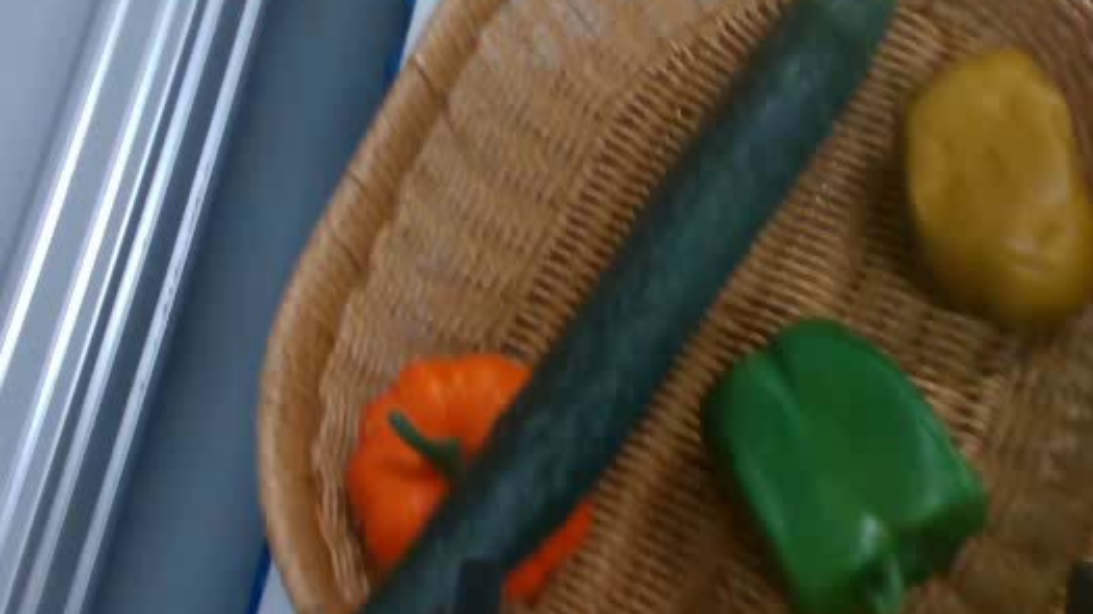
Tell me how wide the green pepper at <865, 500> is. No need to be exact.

58 millimetres

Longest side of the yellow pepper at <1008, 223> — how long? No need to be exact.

87 millimetres

